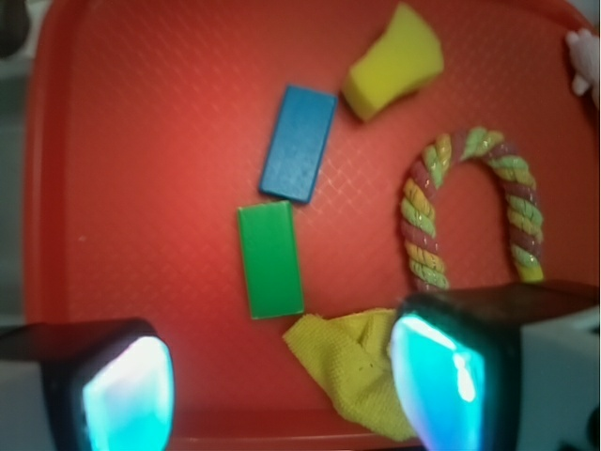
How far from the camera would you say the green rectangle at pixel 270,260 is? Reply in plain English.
The green rectangle at pixel 270,260 lies at roughly 16.0 centimeters from the camera.
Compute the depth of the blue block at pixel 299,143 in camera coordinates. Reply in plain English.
From the lens, the blue block at pixel 299,143 is about 16.1 centimeters away.
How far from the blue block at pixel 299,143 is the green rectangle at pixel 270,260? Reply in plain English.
A string stretched from the green rectangle at pixel 270,260 to the blue block at pixel 299,143 would measure 6.3 centimeters.
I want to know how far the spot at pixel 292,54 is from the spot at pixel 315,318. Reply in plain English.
The segment joining the spot at pixel 292,54 and the spot at pixel 315,318 has a length of 14.9 centimeters.
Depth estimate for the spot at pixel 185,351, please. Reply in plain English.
In this image, the depth of the spot at pixel 185,351 is roughly 17.2 centimeters.
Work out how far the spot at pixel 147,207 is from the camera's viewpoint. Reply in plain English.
The camera sees the spot at pixel 147,207 at a depth of 17.0 centimeters.
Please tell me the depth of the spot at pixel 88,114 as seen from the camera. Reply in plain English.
The picture puts the spot at pixel 88,114 at a depth of 16.7 centimeters.
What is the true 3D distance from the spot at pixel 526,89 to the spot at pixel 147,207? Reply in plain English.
The vector from the spot at pixel 526,89 to the spot at pixel 147,207 has a length of 24.5 centimeters.
